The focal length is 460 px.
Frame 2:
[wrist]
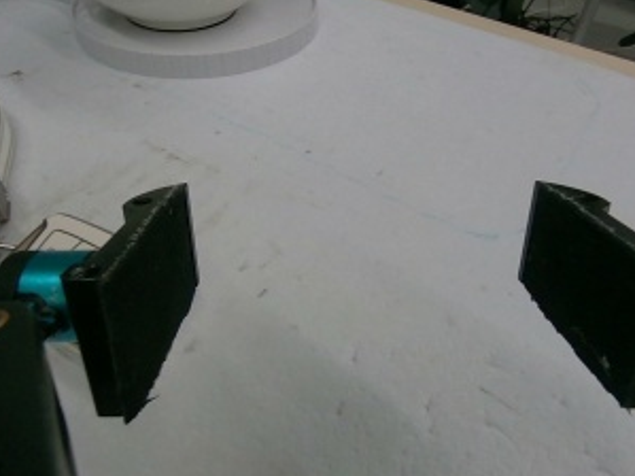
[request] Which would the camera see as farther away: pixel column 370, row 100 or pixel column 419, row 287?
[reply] I think pixel column 370, row 100.
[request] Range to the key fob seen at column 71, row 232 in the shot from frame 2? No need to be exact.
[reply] Somewhere near 17 cm.
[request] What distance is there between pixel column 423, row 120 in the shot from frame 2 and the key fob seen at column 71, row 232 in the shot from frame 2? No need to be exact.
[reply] Roughly 18 cm in a straight line.
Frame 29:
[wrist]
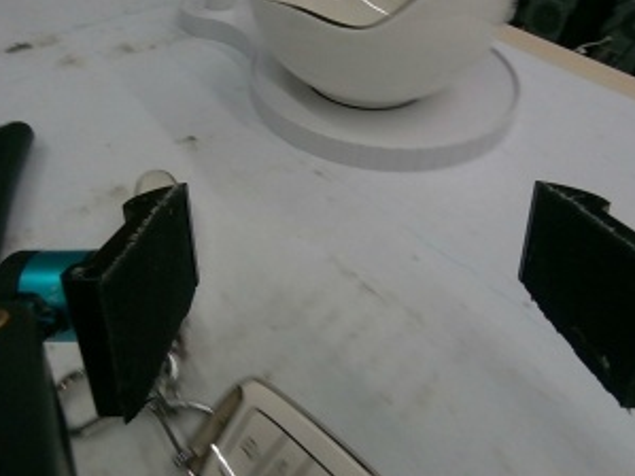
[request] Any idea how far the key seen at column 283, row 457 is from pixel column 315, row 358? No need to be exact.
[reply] Best guess: 4 cm.
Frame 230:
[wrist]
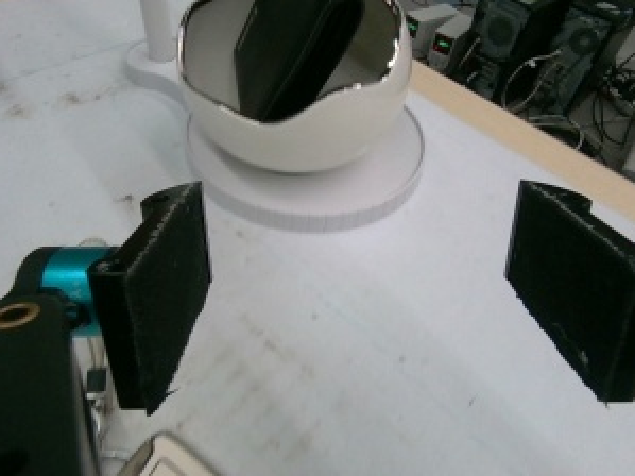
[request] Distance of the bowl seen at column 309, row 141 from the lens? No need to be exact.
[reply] Somewhere near 24 cm.
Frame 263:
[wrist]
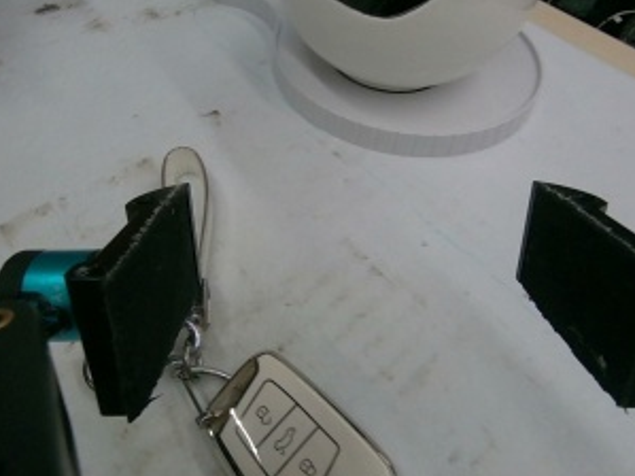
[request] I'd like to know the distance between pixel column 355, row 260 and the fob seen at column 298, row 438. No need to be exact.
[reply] roughly 8 cm
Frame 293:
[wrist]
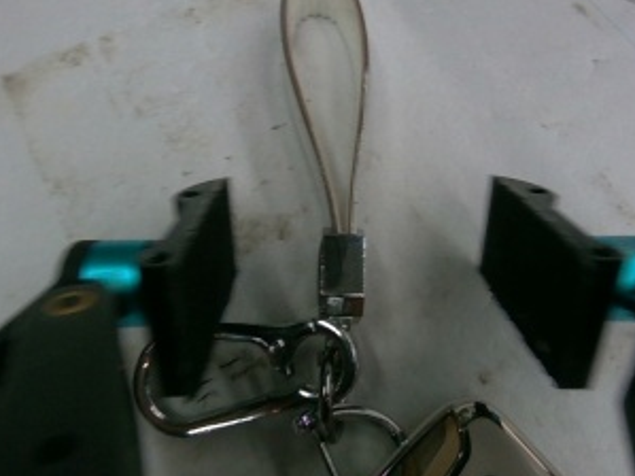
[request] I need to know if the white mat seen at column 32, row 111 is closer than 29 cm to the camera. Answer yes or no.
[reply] yes
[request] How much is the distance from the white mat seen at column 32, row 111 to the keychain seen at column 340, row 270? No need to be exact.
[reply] It comes to 9 cm.
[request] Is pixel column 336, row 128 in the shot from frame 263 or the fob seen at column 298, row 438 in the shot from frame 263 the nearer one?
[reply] Pretty sure it's the fob seen at column 298, row 438 in the shot from frame 263.
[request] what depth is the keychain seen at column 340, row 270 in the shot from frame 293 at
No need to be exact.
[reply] About 8 cm from the camera.
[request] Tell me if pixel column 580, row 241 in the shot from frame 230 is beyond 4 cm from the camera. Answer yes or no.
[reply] yes
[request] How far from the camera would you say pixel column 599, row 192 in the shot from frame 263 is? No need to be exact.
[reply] Estimated at 24 cm.
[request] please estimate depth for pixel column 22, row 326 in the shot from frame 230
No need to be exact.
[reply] Approximately 7 cm.
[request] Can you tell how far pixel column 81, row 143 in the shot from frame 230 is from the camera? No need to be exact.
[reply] The camera is 31 cm from pixel column 81, row 143 in the shot from frame 230.
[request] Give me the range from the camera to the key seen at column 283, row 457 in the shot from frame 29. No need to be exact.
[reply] Estimated at 13 cm.
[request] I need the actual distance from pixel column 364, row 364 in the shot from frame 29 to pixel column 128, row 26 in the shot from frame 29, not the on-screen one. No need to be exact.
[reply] Close to 31 cm.
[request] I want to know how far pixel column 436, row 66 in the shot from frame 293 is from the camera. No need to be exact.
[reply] It's roughly 12 cm from the lens.
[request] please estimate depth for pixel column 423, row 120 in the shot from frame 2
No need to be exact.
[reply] About 25 cm from the camera.
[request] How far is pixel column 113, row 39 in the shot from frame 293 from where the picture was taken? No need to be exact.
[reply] Roughly 13 cm from the viewpoint.
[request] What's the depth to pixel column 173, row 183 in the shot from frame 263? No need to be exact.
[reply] I'd estimate 22 cm.
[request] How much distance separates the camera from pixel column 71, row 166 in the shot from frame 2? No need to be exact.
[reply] Approximately 22 cm.
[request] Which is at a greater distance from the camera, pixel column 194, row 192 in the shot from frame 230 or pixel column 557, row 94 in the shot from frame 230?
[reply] Pixel column 557, row 94 in the shot from frame 230, I'd say.
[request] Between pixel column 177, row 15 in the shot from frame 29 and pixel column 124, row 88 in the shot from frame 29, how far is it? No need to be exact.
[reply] I get 11 cm.
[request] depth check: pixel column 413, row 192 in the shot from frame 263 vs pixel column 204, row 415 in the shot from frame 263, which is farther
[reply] Pixel column 413, row 192 in the shot from frame 263 lies farther out.
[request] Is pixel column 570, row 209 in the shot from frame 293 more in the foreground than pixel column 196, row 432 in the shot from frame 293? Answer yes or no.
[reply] no
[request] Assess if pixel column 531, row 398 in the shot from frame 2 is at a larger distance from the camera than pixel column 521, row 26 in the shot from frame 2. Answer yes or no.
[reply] no
